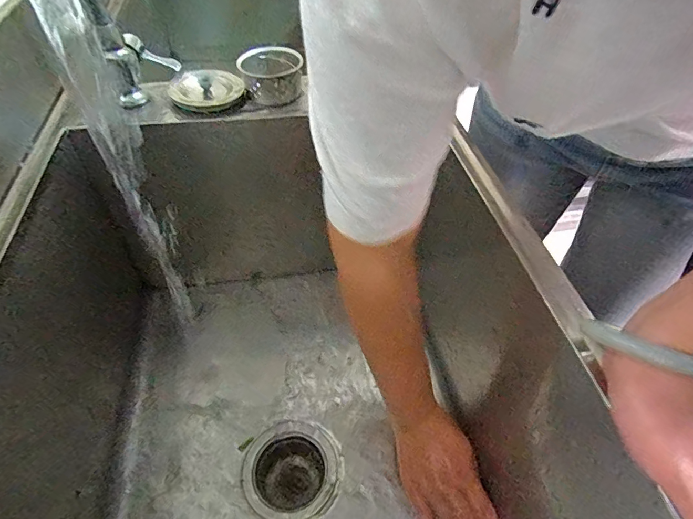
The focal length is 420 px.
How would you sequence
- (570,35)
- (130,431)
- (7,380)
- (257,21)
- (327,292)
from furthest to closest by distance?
(257,21) > (327,292) > (130,431) > (7,380) > (570,35)

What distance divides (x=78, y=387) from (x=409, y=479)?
396mm

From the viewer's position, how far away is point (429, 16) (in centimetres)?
19.7

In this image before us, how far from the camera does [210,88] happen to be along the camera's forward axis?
48.8cm

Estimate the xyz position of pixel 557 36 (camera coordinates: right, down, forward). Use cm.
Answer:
(10.6, -11.3, 21.0)

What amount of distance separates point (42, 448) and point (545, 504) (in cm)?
51.4

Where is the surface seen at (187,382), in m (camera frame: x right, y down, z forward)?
(-0.208, 0.161, 0.550)

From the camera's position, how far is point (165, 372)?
55.6 cm

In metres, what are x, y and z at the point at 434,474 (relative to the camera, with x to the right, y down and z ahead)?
(0.096, 0.235, 0.455)

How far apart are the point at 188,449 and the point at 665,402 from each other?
1.538ft

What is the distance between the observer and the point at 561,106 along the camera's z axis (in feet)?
0.87

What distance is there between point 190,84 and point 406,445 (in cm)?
48.3

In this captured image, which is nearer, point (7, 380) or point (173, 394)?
point (7, 380)

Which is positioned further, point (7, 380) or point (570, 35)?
point (7, 380)

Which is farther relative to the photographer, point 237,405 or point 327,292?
point 327,292

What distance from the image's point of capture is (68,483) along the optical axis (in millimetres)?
442

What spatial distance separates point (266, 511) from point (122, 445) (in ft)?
0.60

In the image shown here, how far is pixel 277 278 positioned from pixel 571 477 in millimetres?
458

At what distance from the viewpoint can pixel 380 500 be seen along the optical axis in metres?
0.47

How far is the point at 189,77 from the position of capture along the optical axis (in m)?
0.49

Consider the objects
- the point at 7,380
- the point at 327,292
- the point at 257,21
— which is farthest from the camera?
the point at 257,21

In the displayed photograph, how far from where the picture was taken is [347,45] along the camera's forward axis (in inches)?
8.77

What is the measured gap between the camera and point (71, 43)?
0.28 meters
